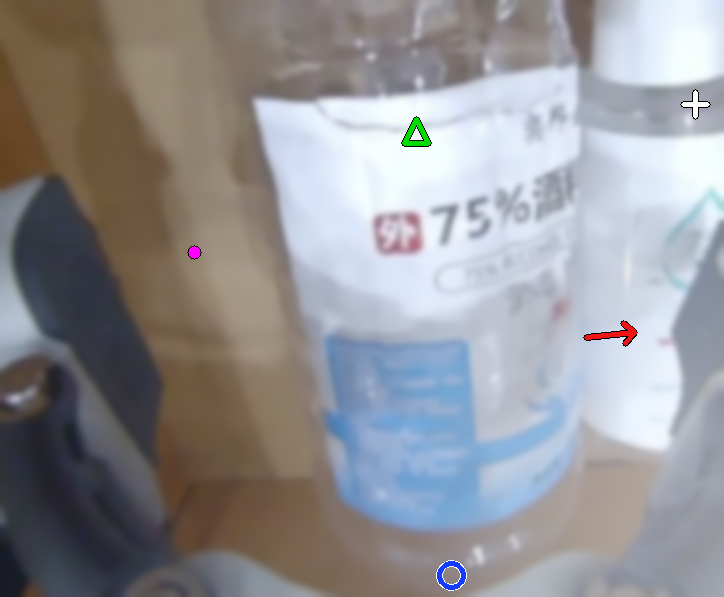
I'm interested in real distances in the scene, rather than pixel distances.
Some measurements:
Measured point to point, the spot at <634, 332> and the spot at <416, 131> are 7.2 centimeters apart.
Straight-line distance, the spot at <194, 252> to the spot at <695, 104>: 13.6 centimeters.
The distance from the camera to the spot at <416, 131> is 9.2 centimeters.
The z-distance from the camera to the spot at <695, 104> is 11.0 centimeters.
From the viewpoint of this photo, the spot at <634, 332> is 13.3 centimeters away.
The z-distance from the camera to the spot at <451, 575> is 14.3 centimeters.
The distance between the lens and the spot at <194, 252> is 18.5 centimeters.
